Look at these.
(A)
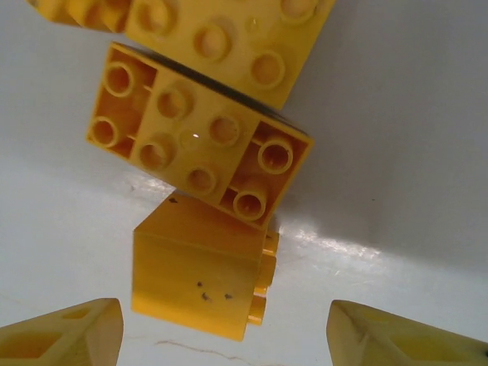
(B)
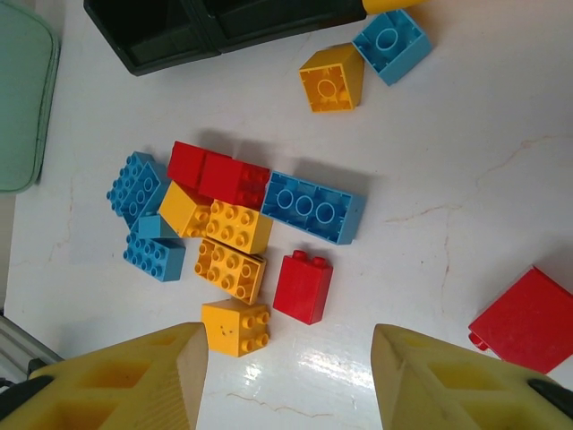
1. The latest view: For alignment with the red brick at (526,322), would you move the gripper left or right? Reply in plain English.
Right.
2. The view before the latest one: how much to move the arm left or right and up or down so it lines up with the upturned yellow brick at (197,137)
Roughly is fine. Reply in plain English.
Shift it 8 millimeters left and 46 millimeters up.
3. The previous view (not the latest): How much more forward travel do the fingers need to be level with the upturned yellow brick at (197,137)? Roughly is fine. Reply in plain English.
Estimated 22 millimeters.
